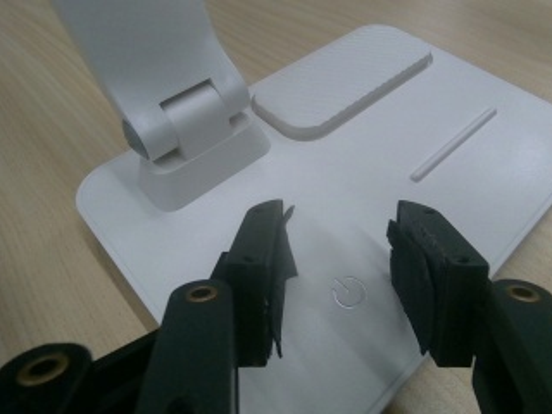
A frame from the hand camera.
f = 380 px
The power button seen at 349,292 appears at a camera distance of eleven centimetres.
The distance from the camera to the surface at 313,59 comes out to seventeen centimetres.
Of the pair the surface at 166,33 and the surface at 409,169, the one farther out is the surface at 409,169.
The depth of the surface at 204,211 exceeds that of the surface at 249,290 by six centimetres.
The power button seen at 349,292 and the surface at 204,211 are five centimetres apart.
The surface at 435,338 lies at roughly seven centimetres from the camera.
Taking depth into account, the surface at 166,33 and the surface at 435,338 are ten centimetres apart.
